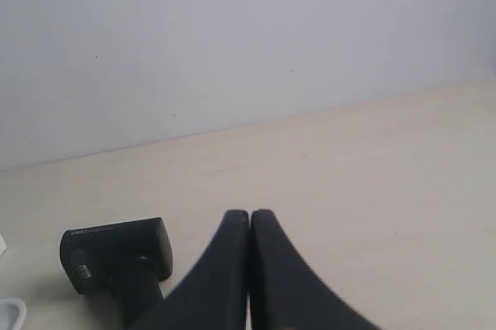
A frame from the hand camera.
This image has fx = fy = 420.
Find: distance between gripper tips and the scanner at x=117, y=254. [centimeters] Answer: I estimate 31.3 centimeters.
